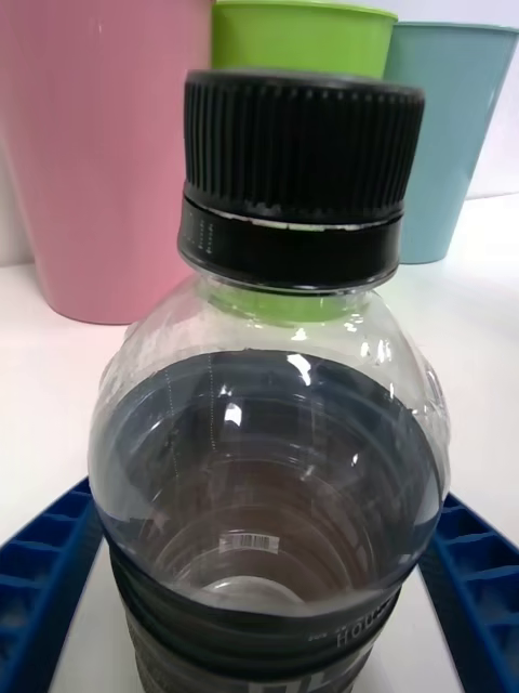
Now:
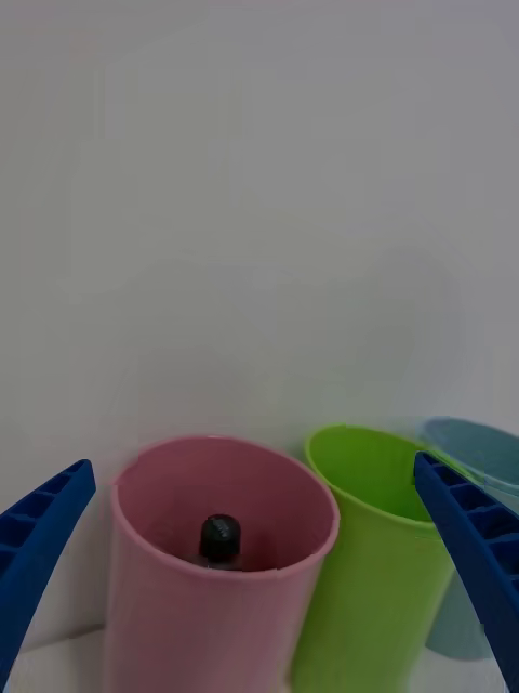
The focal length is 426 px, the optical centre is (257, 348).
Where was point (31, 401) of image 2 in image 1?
out of view
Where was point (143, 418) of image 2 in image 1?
out of view
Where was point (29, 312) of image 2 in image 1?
out of view
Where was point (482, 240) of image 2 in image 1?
out of view
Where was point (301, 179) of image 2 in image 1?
out of view
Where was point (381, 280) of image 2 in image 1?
out of view
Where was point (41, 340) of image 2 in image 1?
out of view
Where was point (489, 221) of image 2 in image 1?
out of view
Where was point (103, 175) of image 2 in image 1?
out of view
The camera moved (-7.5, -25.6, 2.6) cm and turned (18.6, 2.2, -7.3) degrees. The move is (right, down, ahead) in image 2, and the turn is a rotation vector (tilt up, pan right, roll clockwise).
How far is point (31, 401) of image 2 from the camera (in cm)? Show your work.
In image 1: out of view, so can't triangulate
Estimated depth ≈ 33.0 cm
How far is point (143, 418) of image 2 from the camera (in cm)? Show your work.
In image 1: out of view, so can't triangulate
Estimated depth ≈ 37.6 cm
